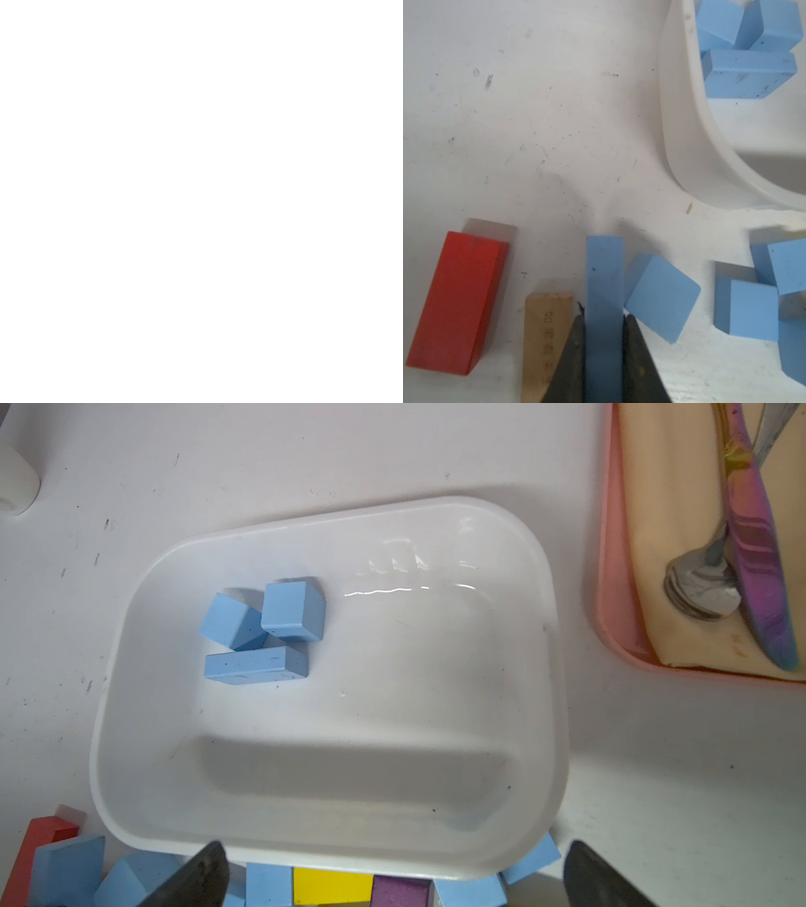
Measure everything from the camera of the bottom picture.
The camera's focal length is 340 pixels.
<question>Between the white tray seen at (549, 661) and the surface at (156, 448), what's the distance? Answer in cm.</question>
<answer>approx. 41.1 cm</answer>
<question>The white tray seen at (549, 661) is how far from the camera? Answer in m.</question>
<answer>approx. 0.145 m</answer>
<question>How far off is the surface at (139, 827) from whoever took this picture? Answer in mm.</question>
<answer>approx. 168 mm</answer>
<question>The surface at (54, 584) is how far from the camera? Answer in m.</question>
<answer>approx. 0.318 m</answer>
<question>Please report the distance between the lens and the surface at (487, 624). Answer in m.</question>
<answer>approx. 0.218 m</answer>
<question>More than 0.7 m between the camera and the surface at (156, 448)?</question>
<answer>no</answer>
